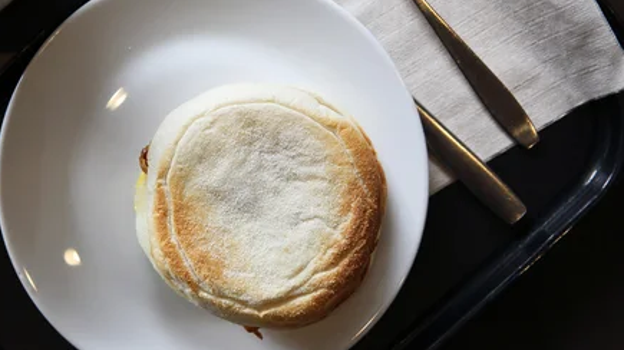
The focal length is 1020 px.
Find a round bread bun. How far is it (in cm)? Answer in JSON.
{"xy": [261, 205], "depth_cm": 42.7}
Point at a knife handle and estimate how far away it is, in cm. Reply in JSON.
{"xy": [471, 169], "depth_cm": 46.1}
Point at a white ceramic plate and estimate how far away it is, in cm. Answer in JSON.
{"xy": [121, 116], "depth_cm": 46.0}
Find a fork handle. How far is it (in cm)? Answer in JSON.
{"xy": [476, 73], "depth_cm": 46.4}
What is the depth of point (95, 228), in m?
0.46
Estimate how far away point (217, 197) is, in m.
0.42
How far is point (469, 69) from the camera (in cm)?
46.4
